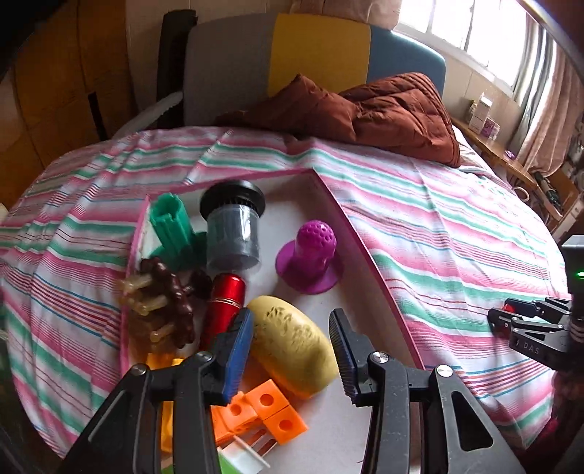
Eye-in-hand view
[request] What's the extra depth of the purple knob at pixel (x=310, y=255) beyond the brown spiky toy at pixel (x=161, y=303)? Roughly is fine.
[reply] 55 mm.
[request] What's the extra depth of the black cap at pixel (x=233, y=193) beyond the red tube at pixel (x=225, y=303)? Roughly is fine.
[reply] 28 mm.
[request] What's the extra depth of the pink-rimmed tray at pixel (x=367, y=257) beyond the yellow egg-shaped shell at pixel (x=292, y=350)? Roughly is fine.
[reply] 48 mm.
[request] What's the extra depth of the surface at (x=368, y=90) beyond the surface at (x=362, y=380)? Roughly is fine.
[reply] 402 mm.
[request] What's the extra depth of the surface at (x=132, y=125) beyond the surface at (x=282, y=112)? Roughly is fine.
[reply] 165 mm.
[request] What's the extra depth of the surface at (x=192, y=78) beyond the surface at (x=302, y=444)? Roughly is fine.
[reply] 545 mm.
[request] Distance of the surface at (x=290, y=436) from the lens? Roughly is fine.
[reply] 99 mm.
